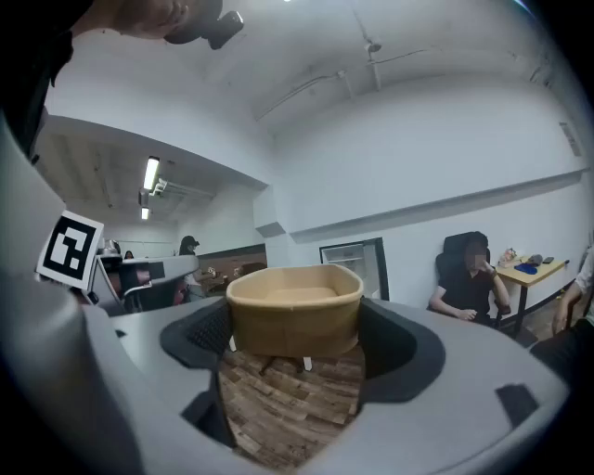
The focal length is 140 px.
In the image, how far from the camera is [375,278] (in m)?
0.68

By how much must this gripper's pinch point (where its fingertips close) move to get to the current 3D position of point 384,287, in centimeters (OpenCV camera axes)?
(42.4, 20.1, 47.6)

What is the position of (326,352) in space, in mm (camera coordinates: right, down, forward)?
(17, 70, 68)

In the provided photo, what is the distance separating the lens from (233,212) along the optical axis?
2438 mm

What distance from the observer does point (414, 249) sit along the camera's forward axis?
112.2 centimetres

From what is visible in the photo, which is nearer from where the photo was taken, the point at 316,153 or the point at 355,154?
the point at 355,154

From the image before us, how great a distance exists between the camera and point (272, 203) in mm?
1647

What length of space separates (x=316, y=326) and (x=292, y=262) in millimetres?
1646

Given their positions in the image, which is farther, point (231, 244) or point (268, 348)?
point (231, 244)

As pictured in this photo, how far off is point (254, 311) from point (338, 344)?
0.05 m

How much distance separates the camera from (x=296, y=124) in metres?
1.74

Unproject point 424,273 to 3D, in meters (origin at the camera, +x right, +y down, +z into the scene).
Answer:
(1.230, 0.379, 1.053)

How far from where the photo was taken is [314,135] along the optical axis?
1.58 metres

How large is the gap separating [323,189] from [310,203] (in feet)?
0.70

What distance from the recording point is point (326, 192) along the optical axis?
1480mm

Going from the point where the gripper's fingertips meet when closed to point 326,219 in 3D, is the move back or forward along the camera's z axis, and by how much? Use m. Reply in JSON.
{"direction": "forward", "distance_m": 1.364}

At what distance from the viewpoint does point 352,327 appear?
0.07 metres

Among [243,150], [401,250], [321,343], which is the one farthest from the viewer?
[243,150]

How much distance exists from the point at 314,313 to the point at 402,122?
1.89 metres

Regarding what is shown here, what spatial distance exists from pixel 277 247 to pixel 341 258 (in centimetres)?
80.5

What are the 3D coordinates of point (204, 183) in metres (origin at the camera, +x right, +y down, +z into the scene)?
(-2.174, -1.197, 2.839)

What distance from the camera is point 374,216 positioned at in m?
1.34

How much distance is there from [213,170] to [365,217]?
62.70 inches

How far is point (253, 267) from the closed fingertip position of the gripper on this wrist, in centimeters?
152.1

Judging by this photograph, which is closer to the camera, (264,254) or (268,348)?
(268,348)

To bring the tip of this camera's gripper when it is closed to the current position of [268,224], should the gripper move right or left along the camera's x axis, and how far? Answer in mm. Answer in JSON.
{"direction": "left", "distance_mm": 337}

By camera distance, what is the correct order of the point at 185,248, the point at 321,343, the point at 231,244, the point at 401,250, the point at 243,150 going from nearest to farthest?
the point at 321,343, the point at 401,250, the point at 243,150, the point at 185,248, the point at 231,244
